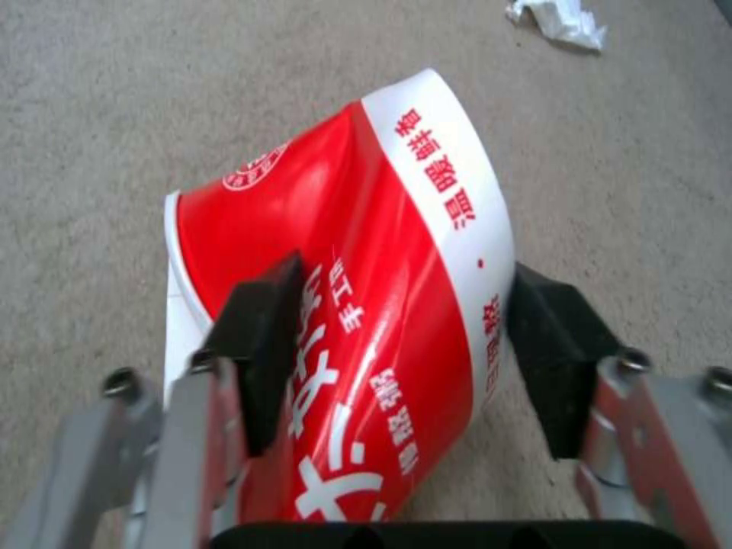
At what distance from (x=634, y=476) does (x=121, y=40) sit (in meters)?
0.293

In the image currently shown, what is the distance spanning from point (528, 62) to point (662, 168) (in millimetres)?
126

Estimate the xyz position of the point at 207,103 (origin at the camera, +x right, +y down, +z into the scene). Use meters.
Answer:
(-0.096, -0.077, 0.221)

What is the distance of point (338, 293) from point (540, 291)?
0.058 meters

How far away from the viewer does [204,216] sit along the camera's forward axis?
0.142 meters

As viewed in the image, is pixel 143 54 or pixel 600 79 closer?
pixel 143 54

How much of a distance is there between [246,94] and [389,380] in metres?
0.181

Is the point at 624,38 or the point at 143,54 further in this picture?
the point at 624,38

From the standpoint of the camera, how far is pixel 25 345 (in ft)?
0.491

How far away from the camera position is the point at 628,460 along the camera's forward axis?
2.95 inches

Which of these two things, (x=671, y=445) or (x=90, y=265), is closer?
(x=671, y=445)

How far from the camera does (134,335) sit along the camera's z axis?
16.1 cm

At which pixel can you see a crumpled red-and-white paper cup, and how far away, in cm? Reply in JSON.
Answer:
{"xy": [358, 305], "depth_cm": 11.3}

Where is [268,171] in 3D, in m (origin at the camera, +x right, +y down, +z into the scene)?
(-0.036, -0.028, 0.137)

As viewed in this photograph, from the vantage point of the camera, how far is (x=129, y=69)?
220mm

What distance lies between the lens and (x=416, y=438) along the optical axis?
0.378ft

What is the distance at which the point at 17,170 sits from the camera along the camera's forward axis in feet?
0.592

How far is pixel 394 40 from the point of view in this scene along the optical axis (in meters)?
0.291
